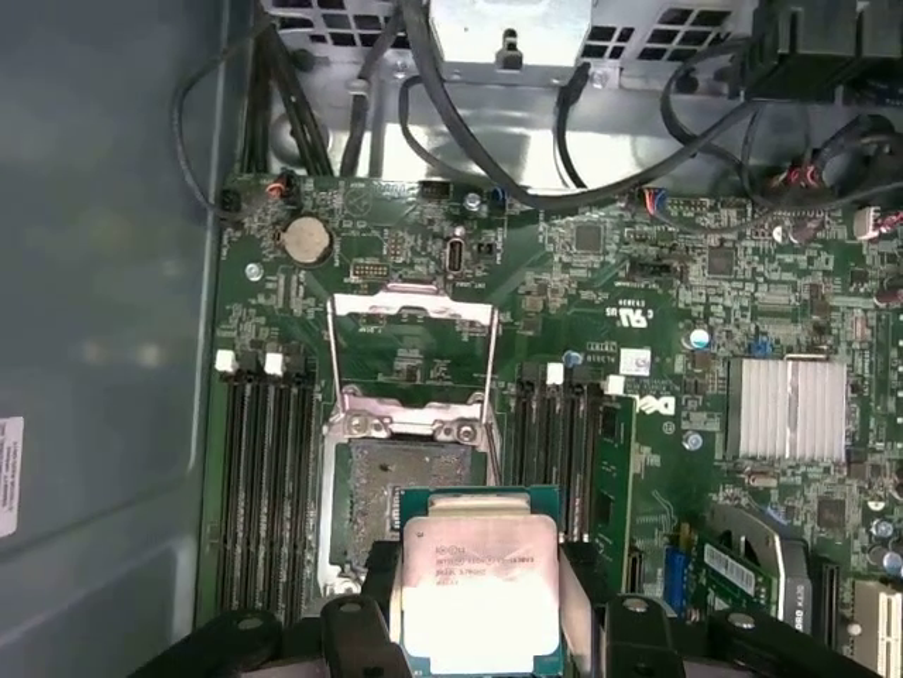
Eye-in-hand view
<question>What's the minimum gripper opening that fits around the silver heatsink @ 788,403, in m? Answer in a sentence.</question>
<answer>For the silver heatsink @ 788,403, the width is 0.046 m.</answer>
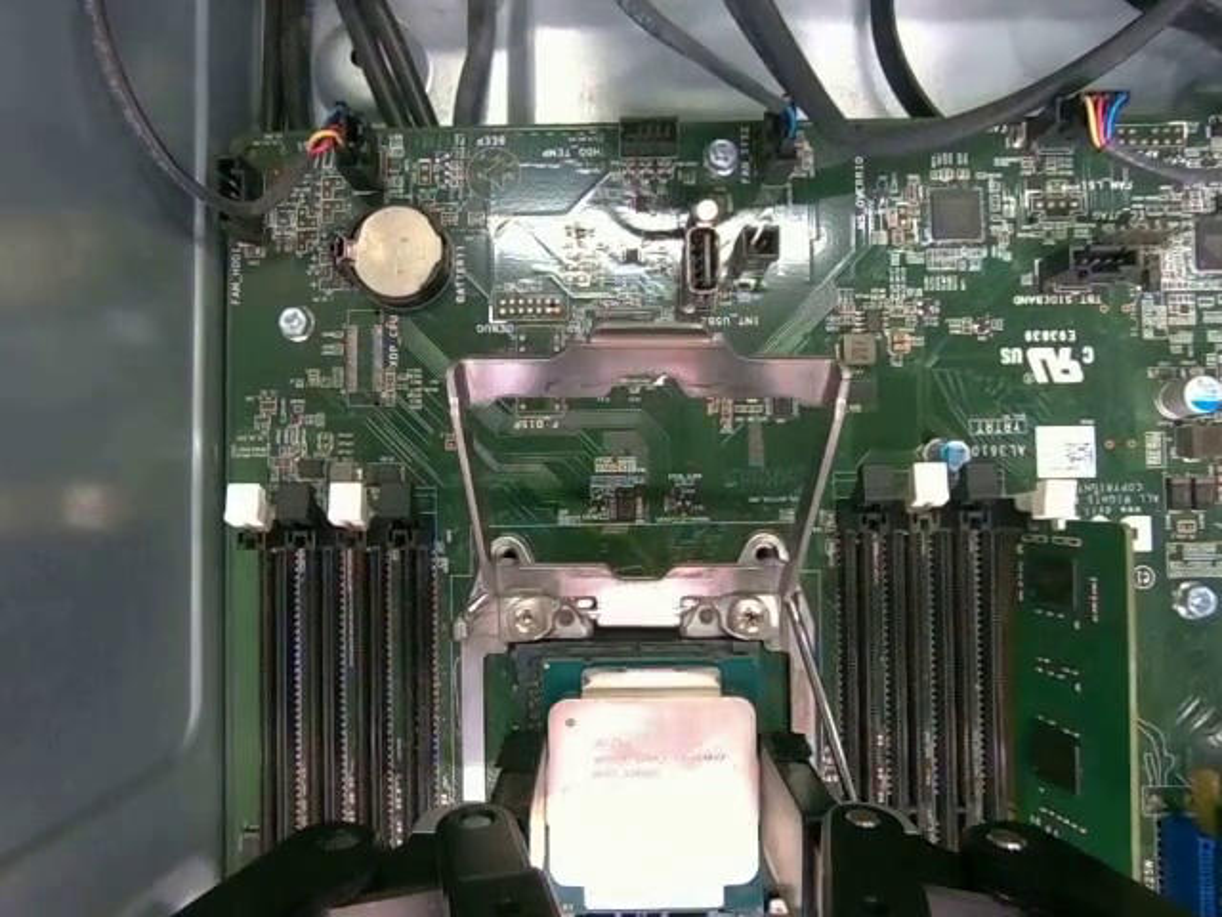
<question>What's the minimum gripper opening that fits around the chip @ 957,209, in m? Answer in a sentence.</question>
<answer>For the chip @ 957,209, the width is 0.011 m.</answer>
